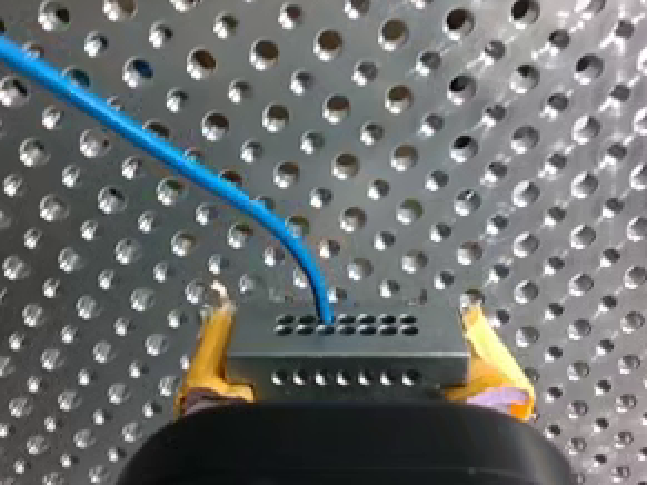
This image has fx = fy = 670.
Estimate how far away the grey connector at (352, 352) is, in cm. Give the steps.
Physical size ≈ 4.0 cm
Opposite edges: (227, 352), (465, 352)
Size in the image = 465 − 227 = 238 px
Distance = focal length × physical size ÷ size in the image = 670 × 4.0 ÷ 238 = 11.3 cm
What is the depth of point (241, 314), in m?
0.12
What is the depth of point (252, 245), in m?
0.24
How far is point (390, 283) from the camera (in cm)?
25.3
